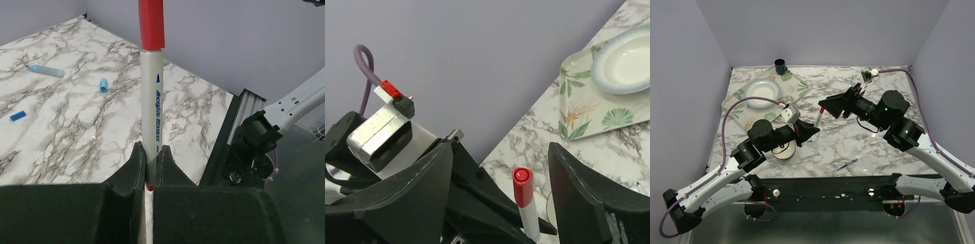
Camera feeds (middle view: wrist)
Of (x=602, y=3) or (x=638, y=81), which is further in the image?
(x=602, y=3)

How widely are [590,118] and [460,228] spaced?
490 millimetres

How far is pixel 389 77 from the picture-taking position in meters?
0.663

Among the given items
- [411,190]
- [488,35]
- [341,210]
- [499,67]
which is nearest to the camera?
[341,210]

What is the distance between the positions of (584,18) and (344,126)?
0.757 metres

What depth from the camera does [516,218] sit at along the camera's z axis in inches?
9.12

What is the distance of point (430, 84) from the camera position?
708mm

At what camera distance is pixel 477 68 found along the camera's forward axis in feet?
2.423

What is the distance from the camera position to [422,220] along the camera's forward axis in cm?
9.9

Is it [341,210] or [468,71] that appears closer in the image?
[341,210]

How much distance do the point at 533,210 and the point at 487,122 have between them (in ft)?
2.077

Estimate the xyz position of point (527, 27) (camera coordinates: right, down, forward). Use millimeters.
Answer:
(111, -264, 746)

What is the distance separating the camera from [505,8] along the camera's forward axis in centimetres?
70.1

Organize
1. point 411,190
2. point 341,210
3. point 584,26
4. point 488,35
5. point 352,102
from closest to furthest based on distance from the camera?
1. point 341,210
2. point 411,190
3. point 352,102
4. point 488,35
5. point 584,26

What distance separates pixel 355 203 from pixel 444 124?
698mm

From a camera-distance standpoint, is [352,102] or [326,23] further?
[352,102]

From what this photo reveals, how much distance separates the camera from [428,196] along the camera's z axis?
0.106m

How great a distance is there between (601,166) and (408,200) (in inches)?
21.51

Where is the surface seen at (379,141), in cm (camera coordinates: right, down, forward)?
(-7.6, 1.4, 20.1)

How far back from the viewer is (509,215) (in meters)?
0.233

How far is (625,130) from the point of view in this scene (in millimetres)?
567

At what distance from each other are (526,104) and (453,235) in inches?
24.69

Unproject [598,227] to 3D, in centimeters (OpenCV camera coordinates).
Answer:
(2.6, 2.5, 6.3)
